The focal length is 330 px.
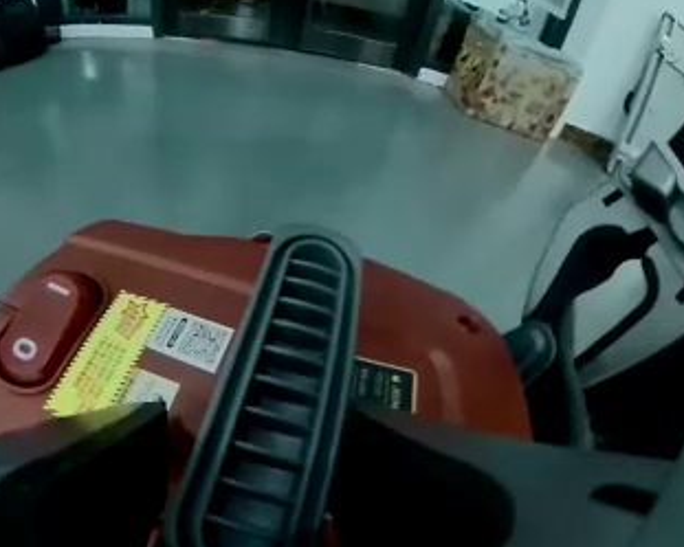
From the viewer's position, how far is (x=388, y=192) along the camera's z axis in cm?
101.2

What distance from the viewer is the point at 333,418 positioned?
0.279ft

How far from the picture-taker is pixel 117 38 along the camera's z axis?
151.1 centimetres

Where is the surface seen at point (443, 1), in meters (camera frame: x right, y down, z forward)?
(0.700, -1.560, 1.642)

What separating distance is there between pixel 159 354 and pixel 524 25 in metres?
2.401

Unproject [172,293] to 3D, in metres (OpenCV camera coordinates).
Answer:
(-0.077, 0.011, 0.140)

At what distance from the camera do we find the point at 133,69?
1.230 m

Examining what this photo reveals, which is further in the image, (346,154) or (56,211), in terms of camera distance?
(346,154)

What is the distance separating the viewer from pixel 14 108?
81.5 centimetres

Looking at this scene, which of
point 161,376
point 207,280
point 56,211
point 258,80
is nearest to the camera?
point 161,376

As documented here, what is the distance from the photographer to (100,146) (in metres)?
0.805

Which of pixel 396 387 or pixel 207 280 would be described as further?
pixel 207 280

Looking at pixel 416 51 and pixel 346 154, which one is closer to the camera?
pixel 346 154

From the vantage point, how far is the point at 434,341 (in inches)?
5.32

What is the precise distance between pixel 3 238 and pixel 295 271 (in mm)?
874

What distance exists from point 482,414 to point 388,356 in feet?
0.146

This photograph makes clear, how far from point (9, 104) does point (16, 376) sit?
64.18 inches

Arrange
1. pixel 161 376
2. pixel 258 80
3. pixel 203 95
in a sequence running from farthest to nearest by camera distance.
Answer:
pixel 258 80 > pixel 203 95 > pixel 161 376

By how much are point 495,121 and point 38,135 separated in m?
2.151

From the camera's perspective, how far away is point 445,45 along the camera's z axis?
191.5 centimetres

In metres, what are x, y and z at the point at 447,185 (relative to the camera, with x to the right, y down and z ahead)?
(0.368, -0.291, 1.139)

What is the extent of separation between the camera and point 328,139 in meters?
1.142

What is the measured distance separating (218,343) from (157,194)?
78.1cm
